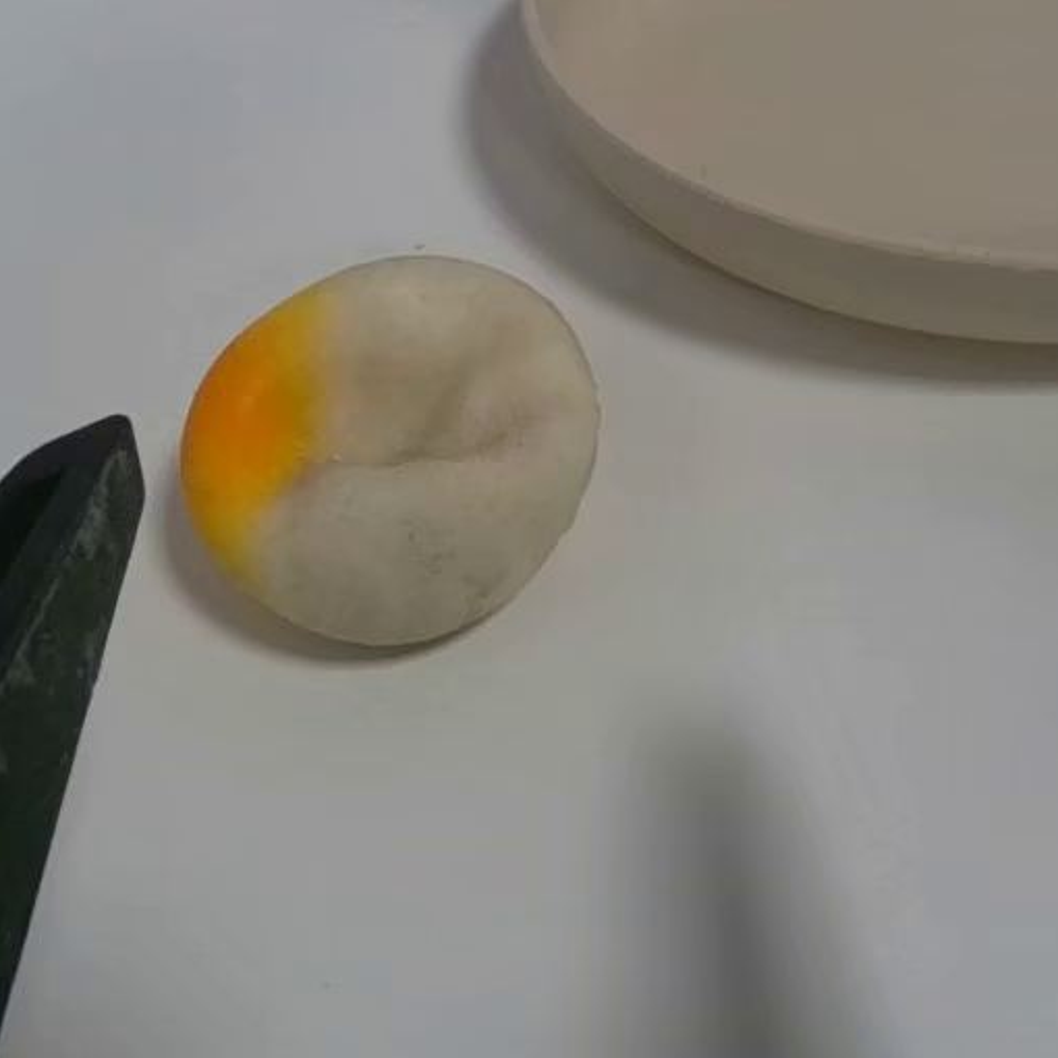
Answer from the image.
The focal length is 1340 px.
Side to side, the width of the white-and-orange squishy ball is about 6.1 cm.
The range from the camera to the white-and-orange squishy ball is 21.7 cm.
